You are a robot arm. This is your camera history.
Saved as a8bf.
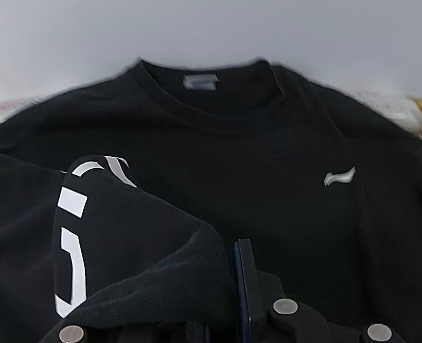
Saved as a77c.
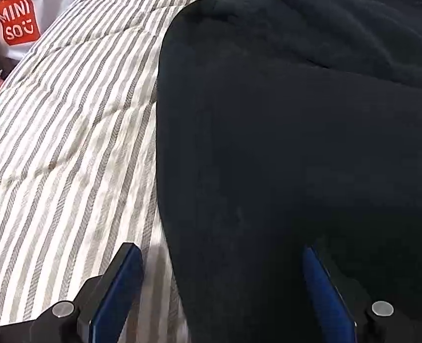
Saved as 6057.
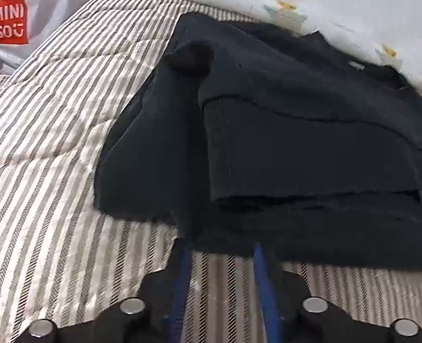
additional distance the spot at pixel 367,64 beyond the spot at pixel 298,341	38.7 cm
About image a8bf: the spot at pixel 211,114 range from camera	34.2 cm
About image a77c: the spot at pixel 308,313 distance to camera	10.4 cm
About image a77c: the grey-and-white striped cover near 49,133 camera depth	16.6 cm
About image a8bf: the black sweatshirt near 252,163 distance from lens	31.1 cm
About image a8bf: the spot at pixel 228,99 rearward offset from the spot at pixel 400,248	11.4 cm
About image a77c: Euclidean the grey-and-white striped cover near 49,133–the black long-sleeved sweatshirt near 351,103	17.9 cm
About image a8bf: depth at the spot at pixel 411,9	34.8 cm
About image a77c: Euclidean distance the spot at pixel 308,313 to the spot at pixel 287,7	21.4 cm
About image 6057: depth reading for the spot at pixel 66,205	16.7 cm
